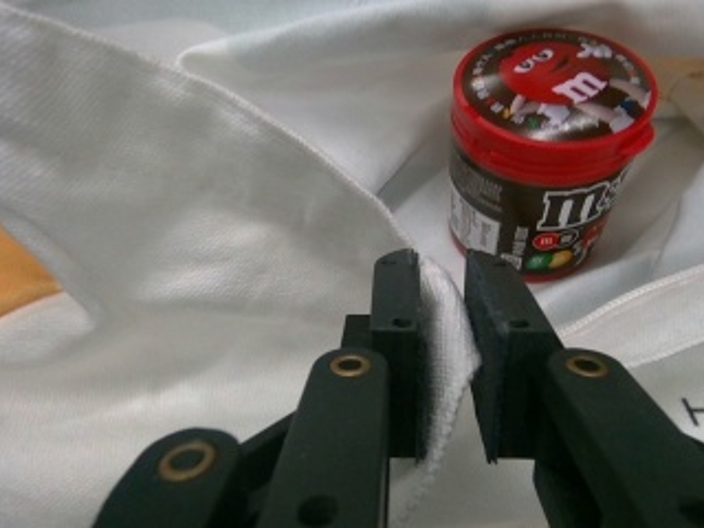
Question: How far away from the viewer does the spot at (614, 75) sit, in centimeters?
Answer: 14.3 cm

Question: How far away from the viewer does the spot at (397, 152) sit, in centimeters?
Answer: 22.0 cm

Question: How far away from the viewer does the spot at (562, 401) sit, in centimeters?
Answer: 6.3 cm

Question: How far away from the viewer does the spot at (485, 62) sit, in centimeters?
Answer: 15.6 cm

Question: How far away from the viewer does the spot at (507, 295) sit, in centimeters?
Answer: 8.4 cm

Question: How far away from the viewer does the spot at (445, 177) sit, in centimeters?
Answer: 22.8 cm

